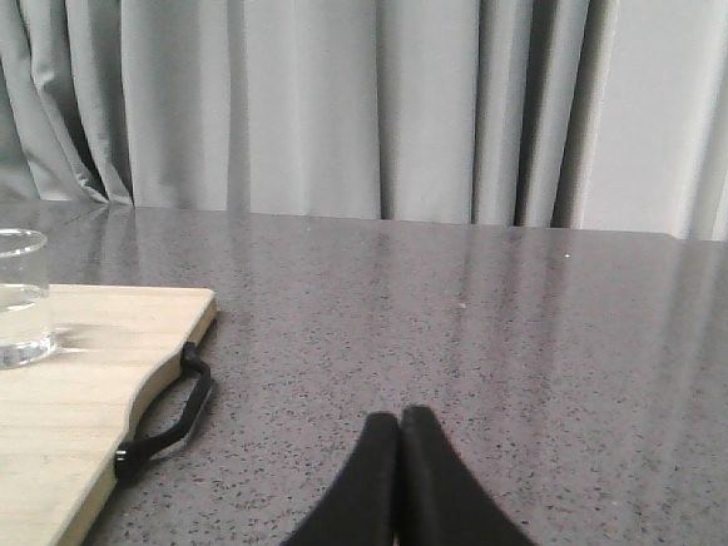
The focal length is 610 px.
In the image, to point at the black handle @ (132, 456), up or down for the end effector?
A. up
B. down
B.
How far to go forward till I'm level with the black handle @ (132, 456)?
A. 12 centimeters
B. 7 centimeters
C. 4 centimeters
A.
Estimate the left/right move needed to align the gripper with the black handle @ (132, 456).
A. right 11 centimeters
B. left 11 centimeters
B.
